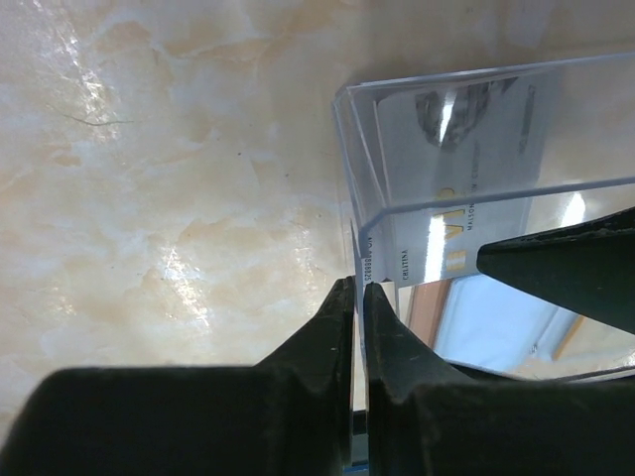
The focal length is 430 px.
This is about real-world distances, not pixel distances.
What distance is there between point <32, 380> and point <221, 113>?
18.1 cm
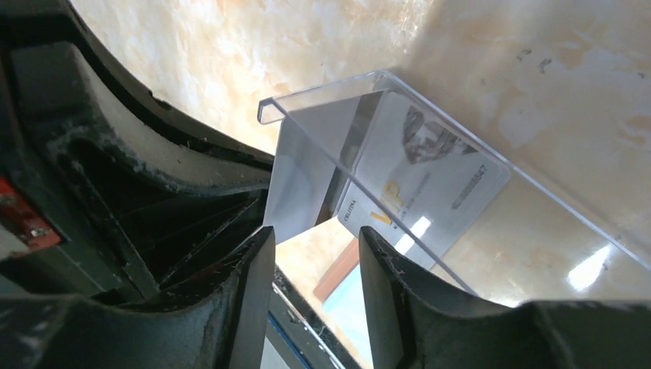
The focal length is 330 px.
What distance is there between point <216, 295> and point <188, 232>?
5.4 cm
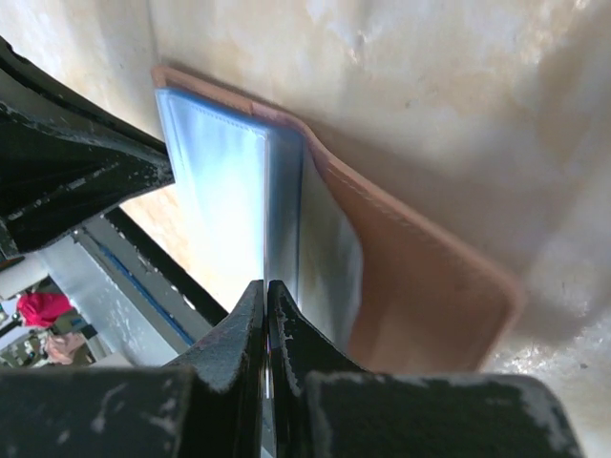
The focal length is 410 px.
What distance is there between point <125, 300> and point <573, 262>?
44.0 cm
